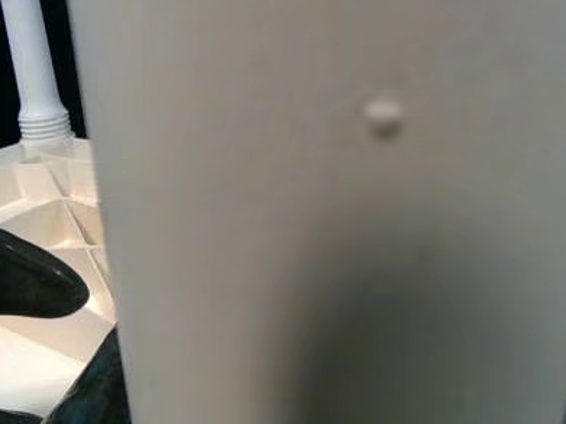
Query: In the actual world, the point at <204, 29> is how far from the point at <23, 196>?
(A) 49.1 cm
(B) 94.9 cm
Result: A
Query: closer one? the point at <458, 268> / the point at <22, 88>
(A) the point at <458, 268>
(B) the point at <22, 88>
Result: A
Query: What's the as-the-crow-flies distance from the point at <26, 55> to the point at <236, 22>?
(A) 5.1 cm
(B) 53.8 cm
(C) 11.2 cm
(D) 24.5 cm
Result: B
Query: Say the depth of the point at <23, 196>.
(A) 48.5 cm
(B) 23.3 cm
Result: A
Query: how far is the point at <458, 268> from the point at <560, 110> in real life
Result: 1.4 cm
